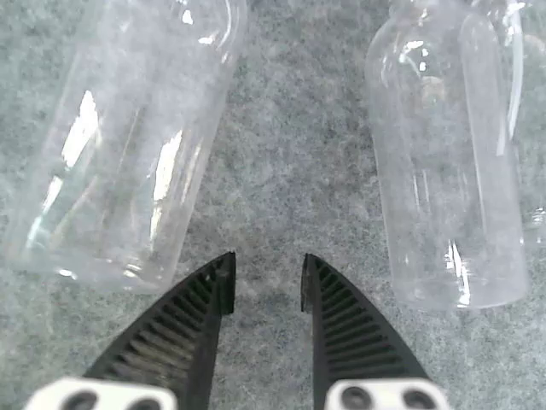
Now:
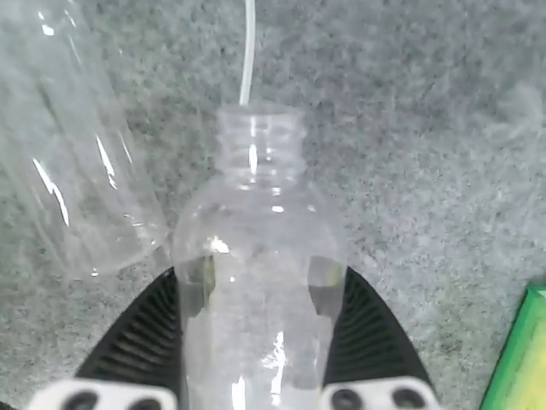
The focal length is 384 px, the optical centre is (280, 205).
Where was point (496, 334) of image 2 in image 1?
out of view
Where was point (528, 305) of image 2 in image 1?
out of view
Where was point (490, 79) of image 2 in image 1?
out of view
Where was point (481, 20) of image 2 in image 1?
out of view
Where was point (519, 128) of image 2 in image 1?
out of view
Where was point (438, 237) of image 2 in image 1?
out of view
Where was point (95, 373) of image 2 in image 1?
on the gripper
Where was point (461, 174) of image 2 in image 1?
out of view
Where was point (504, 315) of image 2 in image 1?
out of view
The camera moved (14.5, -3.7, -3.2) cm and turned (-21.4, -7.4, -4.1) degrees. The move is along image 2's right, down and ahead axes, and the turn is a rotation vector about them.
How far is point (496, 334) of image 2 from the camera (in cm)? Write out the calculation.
Match in image 1: out of view, so can't triangulate
Depth by eye: about 20.9 cm
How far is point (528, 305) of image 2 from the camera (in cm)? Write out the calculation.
Match in image 1: out of view, so can't triangulate
Depth by eye: about 19.8 cm
